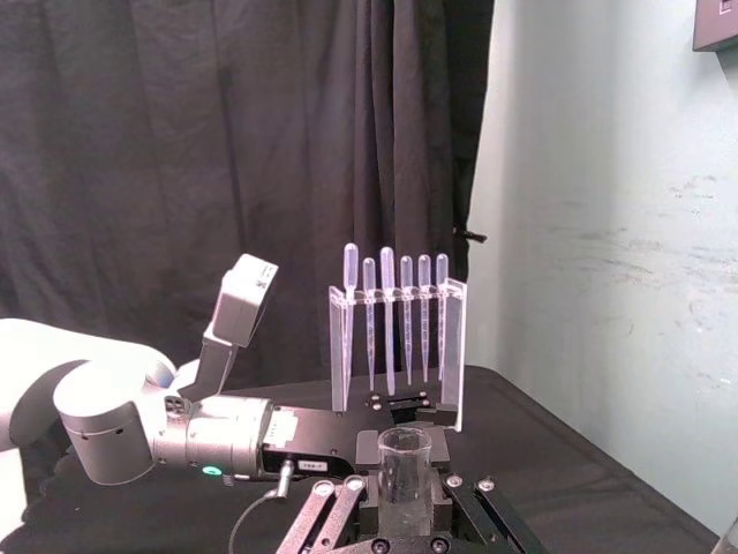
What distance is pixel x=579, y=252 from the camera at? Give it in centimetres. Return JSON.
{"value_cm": 95.5}
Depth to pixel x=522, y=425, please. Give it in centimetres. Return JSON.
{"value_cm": 59.6}
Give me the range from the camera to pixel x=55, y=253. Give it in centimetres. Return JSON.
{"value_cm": 113.2}
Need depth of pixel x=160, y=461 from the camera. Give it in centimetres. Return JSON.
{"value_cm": 32.9}
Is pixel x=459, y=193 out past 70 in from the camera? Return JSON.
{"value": false}
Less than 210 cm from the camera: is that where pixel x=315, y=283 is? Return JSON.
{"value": true}
